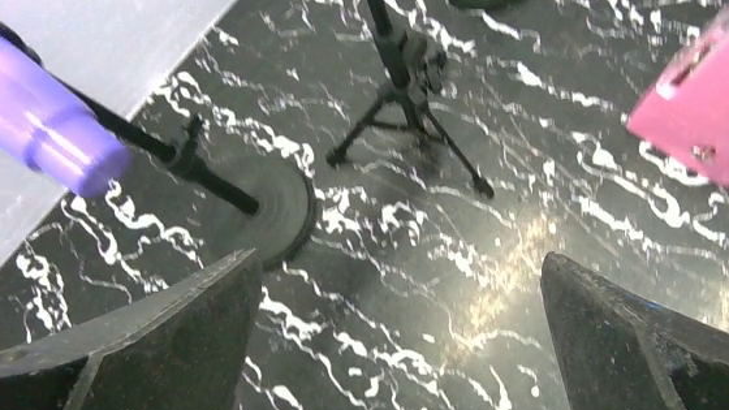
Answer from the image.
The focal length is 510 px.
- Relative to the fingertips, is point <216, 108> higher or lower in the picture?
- higher
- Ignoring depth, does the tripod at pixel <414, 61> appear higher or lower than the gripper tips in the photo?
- higher
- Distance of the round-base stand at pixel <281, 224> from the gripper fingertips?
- about 344 mm
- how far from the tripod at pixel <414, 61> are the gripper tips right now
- about 246 mm
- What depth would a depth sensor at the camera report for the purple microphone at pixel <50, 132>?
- about 179 mm
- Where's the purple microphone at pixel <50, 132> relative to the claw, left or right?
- left
